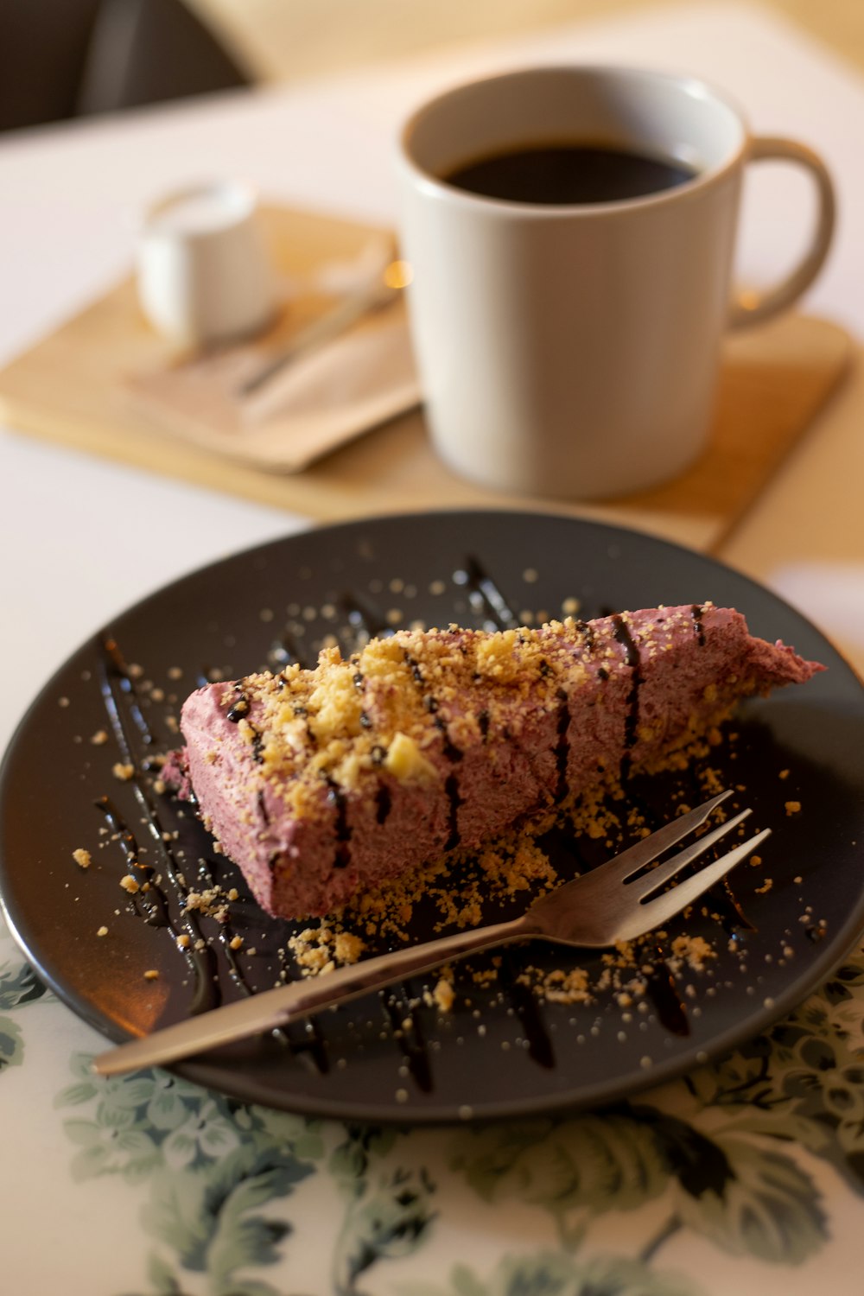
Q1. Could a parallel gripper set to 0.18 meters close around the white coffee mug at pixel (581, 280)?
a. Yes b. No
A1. a. Yes

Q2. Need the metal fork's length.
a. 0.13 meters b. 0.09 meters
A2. a. 0.13 meters

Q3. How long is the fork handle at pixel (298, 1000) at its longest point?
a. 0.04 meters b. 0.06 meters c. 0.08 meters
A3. c. 0.08 meters

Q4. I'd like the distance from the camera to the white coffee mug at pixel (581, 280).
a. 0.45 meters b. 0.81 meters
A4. a. 0.45 meters

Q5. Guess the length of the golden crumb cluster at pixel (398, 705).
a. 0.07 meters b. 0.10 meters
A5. a. 0.07 meters

